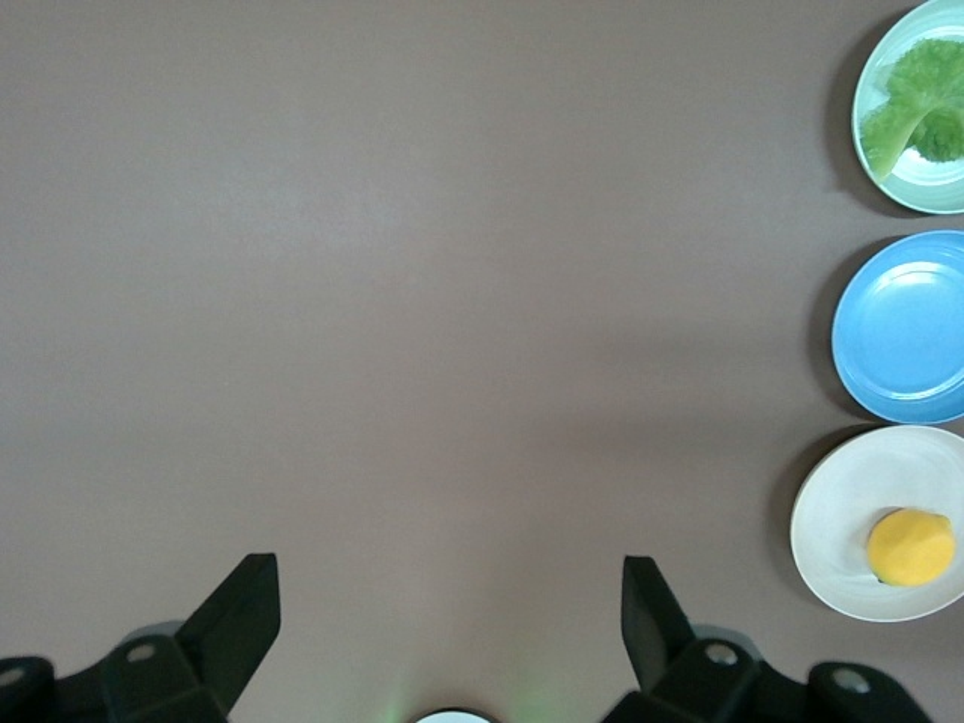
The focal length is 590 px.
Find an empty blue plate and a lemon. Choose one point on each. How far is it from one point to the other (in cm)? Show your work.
Empty blue plate: pixel (909, 324), depth ~ 59.9 cm
Lemon: pixel (909, 544), depth ~ 59.7 cm
Difference across the image ~ 22.7 cm
Depth difference = 59.9 - 59.7 = 0.2 cm
Straight-line distance = sqrt(difference across the image**2 + depth difference**2) = sqrt(22.7**2 + 0.2**2) = 22.7 cm
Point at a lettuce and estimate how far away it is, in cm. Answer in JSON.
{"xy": [916, 107], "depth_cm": 55.3}
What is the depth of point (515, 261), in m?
0.601
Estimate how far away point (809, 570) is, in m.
0.629
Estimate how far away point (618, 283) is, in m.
0.604
